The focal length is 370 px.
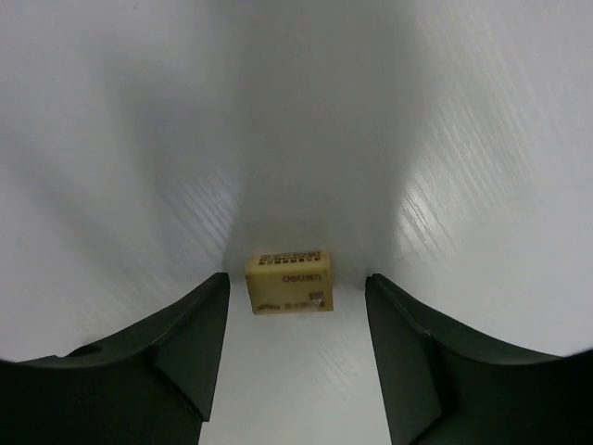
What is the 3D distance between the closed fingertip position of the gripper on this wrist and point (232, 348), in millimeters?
50

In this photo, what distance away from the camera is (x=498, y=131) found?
4.79 inches

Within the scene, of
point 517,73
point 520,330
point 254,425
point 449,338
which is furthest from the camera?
point 254,425

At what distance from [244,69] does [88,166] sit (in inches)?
2.70

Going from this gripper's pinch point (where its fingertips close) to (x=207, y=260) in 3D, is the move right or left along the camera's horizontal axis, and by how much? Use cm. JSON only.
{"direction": "left", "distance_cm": 3.6}

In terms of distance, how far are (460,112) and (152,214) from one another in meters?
0.117

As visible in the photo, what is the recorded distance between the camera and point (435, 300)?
153 millimetres

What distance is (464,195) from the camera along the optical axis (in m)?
0.132

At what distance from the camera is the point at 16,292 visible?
16.0 cm

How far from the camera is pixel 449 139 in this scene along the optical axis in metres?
0.124

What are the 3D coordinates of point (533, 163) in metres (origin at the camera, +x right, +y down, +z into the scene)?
(0.080, -0.022, 0.126)

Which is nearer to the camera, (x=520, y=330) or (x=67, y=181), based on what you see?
(x=67, y=181)

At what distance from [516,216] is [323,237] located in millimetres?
72

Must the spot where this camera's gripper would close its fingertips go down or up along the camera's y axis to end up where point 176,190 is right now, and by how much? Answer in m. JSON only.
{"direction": "up", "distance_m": 0.035}

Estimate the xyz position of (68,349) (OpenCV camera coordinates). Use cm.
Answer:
(-11.3, 5.9, 17.4)

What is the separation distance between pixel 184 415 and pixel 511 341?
0.142 m

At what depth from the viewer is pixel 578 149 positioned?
12.3cm

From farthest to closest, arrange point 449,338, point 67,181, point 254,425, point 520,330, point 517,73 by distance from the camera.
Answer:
point 254,425, point 520,330, point 67,181, point 517,73, point 449,338

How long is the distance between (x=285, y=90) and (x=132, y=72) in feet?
0.167

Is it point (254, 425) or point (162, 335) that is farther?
point (254, 425)

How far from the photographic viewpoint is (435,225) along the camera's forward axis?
5.43 inches

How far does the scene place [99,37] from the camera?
0.114 meters

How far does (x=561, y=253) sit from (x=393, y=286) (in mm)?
73

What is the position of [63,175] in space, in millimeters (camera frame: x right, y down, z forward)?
(-90, -19, 135)

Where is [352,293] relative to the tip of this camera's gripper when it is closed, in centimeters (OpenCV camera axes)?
(2.3, 0.6, 0.4)

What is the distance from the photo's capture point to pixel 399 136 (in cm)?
12.4
